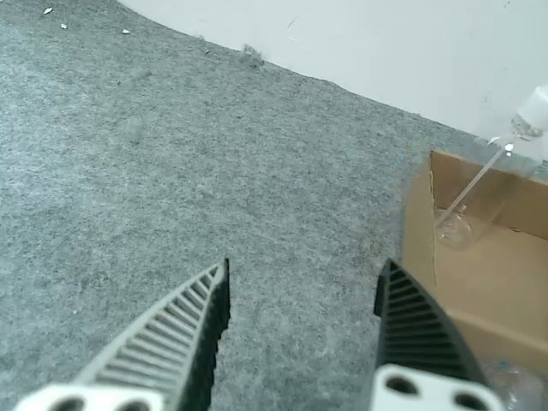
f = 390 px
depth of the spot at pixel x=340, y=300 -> 26.8 cm
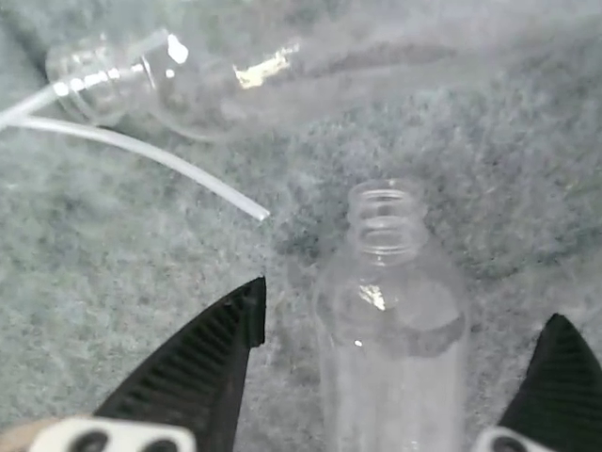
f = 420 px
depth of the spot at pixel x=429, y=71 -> 11.4 cm
